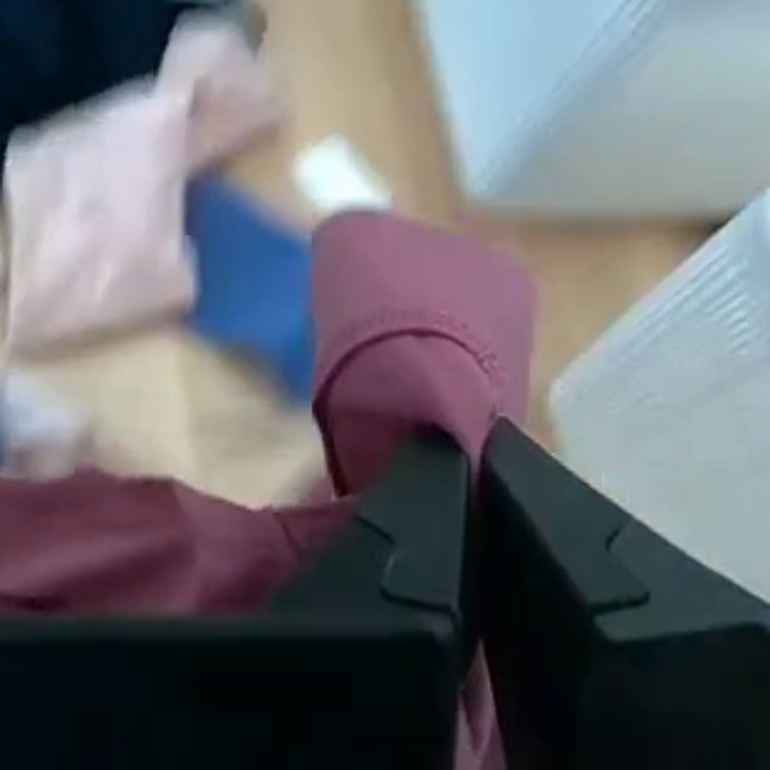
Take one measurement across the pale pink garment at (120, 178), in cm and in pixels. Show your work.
Real size ≈ 17.5 cm
Edge pixels: (37, 353), (198, 18)
Size in the image = √((198 − 37)² + (353 − 18)²) = 372 px
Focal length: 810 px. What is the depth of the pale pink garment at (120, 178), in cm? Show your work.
Depth = focal length × real size ÷ size in the image = 810 × 17.5 ÷ 372 = 38.1 cm
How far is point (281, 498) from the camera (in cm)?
36.6
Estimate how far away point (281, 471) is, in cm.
36.9
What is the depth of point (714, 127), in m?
0.381
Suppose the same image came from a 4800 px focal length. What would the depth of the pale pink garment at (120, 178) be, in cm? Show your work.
Depth = focal length × real size ÷ size in the image = 4800 × 17.5 ÷ 372 = 225.8 cm
